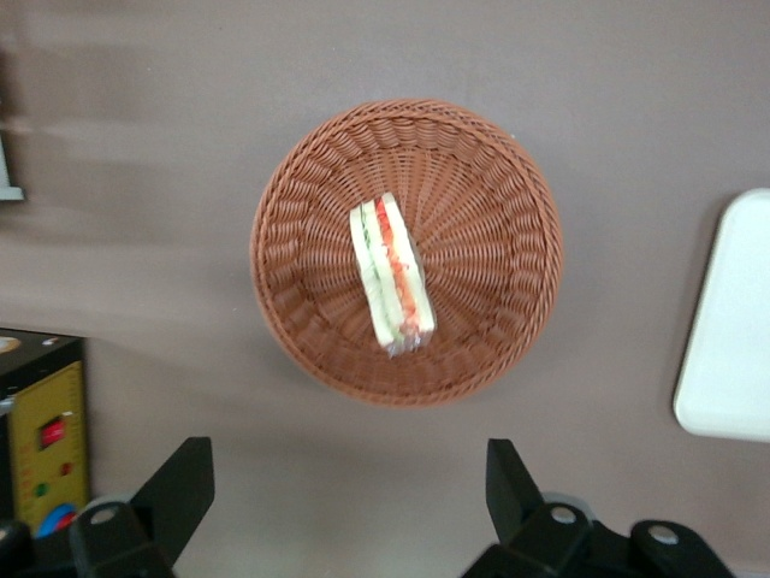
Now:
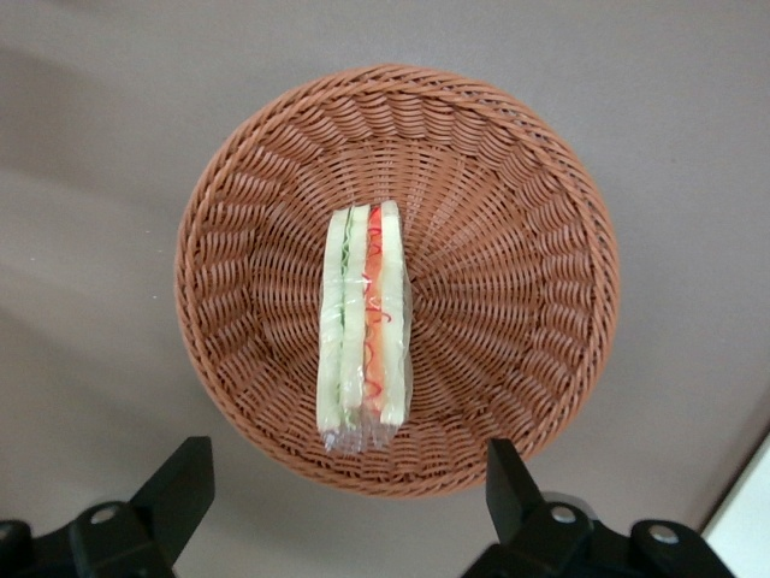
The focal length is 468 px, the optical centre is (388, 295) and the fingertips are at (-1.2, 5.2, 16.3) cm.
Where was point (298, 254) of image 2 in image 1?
[332, 248]
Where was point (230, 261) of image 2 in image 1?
[286, 265]
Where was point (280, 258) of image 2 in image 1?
[320, 254]
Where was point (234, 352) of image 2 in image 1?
[304, 329]
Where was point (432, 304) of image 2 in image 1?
[434, 257]
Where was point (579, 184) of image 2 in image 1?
[509, 148]
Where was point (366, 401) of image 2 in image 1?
[407, 320]
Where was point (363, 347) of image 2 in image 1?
[395, 288]
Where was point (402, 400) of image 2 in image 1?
[430, 314]
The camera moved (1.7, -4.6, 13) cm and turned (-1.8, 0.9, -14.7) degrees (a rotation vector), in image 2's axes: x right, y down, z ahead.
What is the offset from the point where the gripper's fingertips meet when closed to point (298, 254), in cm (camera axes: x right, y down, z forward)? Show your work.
Same point in image 1: (332, 248)
Lens distortion: small
Corrected for the turn = (332, 248) rotated by (1.8, -0.9, 14.7) degrees = (340, 219)
Disparity in x = 340 - 298 = 42 px
Pixels from centre = 340 - 388 = -48 px
Depth = (focal length * move right - pixels from centre * move ahead) / disparity = (468 * 1.7 - (-48) * 13) / 42 = (795.6 - (-624)) / 42 = 1419.6 / 42 = 33.8 cm
Right of the camera = (x - centre x) * depth / focal length = (298 - 388) * 33.8 / 468 = -6.5 cm
Down from the camera = (y - centre y) * depth / focal length = (254 - 295) * 33.8 / 468 = -3.0 cm
From the fingertips = (right, down, depth) - fingertips = (-6.5, -3.0, 33.8) - (-1.2, 5.2, 16.3) = (-5.3, -8.2, 17.5) cm
Is that point where the fingertips would close? no
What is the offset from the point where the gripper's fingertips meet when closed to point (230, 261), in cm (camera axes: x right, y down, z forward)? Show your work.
Same point in image 1: (286, 265)
Lens distortion: small
Corrected for the turn = (286, 265) rotated by (1.8, -0.9, 14.7) degrees = (291, 224)
Disparity in x = 291 - 230 = 61 px
Pixels from centre = 291 - 388 = -97 px
Depth = (focal length * move right - pixels from centre * move ahead) / disparity = (468 * 1.7 - (-97) * 13) / 61 = (795.6 - (-1261)) / 61 = 2056.6 / 61 = 33.7 cm
Right of the camera = (x - centre x) * depth / focal length = (230 - 388) * 33.7 / 468 = -11.4 cm
Down from the camera = (y - centre y) * depth / focal length = (261 - 295) * 33.7 / 468 = -2.4 cm
From the fingertips = (right, down, depth) - fingertips = (-11.4, -2.4, 33.7) - (-1.2, 5.2, 16.3) = (-10.2, -7.6, 17.4) cm
Is that point where the fingertips would close? no
